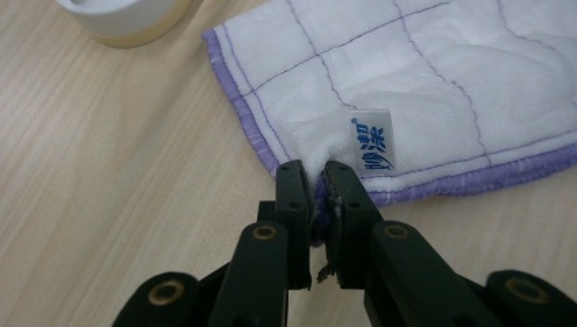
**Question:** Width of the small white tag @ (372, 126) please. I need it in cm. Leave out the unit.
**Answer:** 1.4

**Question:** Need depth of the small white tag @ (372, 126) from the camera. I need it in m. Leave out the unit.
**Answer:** 0.103

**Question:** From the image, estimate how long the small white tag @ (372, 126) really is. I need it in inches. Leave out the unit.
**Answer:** 0.9

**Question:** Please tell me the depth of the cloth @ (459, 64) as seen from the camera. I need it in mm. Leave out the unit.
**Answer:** 122

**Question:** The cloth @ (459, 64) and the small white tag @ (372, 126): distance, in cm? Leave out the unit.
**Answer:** 5.4

